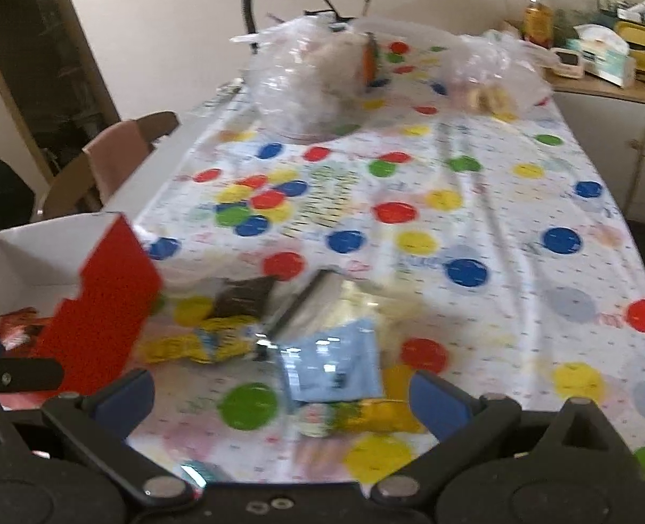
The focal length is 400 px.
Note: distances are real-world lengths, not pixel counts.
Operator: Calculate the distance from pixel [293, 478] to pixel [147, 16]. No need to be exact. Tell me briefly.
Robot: They're about 124 cm apart.
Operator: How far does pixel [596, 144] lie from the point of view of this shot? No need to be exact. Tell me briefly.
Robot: The depth is 70 cm.
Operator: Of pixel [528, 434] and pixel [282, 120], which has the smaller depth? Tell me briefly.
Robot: It's pixel [528, 434].
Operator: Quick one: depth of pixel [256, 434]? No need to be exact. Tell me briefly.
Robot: The camera is 29 cm from pixel [256, 434].
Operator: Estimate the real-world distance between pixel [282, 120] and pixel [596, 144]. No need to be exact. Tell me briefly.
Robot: approx 68 cm
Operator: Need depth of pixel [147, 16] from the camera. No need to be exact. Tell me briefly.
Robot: Maybe 94 cm.
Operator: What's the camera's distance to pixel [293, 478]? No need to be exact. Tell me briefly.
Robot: About 26 cm from the camera.
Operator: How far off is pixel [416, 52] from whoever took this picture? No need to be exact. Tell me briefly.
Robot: 82 cm, roughly.
